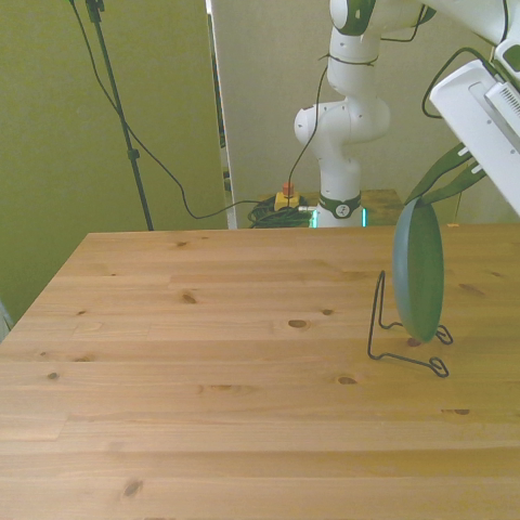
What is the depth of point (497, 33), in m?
0.638
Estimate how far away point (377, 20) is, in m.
0.784
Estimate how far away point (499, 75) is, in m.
0.482
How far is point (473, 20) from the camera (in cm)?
64.6
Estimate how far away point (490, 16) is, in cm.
63.5
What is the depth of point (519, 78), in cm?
46.8
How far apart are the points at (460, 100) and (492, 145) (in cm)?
6.7
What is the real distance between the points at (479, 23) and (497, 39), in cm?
3.7
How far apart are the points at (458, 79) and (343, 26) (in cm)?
37.4
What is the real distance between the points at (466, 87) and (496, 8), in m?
0.229
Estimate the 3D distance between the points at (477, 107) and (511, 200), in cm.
11.7
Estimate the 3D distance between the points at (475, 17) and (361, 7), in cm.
20.4
